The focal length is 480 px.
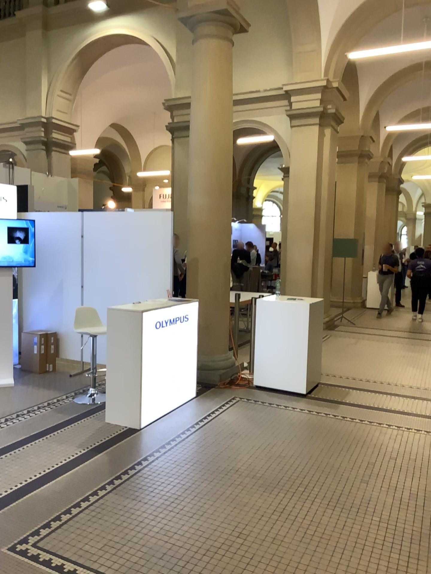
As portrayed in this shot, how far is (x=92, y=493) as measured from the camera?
296 centimetres

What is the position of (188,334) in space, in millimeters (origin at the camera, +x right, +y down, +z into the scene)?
(-279, 489, 4789)

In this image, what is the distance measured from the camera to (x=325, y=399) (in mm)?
4828

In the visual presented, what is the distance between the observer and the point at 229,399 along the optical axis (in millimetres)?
4816

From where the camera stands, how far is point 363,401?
472cm

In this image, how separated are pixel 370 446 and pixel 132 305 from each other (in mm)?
2289

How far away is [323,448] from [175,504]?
138 cm

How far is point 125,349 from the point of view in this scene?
410 centimetres

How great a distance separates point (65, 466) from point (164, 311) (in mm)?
1557

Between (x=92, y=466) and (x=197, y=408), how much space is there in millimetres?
1406

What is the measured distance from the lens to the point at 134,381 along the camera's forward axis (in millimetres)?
4074

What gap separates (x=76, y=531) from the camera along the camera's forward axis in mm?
2568

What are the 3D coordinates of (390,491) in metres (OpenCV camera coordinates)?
(1.12, 1.33, 3.08)

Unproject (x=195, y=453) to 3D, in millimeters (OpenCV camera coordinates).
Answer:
(-158, 1255, 3576)

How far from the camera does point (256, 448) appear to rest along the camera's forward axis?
3684mm

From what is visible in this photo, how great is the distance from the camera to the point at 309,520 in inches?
108
